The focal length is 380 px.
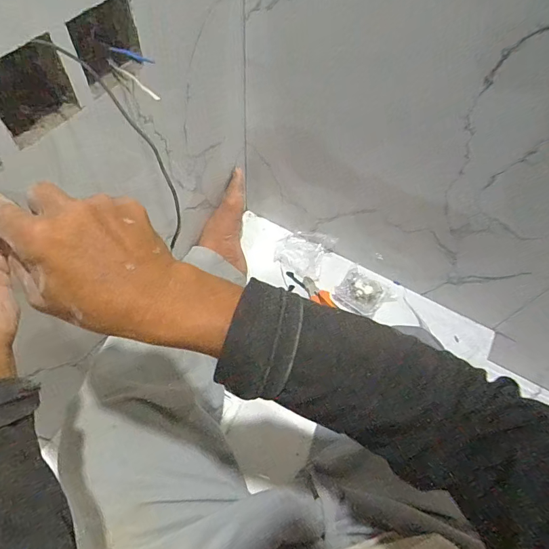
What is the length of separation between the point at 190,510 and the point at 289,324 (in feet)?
1.050

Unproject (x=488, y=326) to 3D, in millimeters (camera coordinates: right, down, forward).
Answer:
(424, 103, 755)

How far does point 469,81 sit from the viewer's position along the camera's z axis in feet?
1.532

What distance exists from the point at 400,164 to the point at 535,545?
528 mm

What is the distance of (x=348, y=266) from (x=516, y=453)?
582 mm

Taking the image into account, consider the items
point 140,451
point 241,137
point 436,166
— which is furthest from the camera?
point 241,137

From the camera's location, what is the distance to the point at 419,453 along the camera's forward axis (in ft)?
0.880

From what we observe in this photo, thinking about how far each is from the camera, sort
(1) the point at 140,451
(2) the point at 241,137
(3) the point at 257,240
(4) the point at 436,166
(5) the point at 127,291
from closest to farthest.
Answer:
1. (5) the point at 127,291
2. (1) the point at 140,451
3. (4) the point at 436,166
4. (2) the point at 241,137
5. (3) the point at 257,240

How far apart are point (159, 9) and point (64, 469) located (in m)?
0.521

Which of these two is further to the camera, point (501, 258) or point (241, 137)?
point (241, 137)

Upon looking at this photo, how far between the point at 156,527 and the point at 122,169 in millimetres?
400

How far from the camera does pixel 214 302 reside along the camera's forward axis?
25.2 centimetres

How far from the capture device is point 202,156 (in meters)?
0.622

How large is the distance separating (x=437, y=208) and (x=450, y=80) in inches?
7.65

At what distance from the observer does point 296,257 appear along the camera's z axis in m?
0.821

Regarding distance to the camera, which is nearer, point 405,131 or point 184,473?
point 184,473

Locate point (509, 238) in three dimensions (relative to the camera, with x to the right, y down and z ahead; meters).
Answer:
(0.363, -0.055, 0.588)

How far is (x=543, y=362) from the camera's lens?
0.759 m

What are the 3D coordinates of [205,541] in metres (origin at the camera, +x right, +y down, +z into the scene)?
(-0.077, 0.295, 0.421)

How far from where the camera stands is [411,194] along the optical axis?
63.8cm

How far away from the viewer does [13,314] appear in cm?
27.7

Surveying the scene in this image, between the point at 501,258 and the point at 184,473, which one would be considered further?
the point at 501,258

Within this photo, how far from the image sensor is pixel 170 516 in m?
0.424
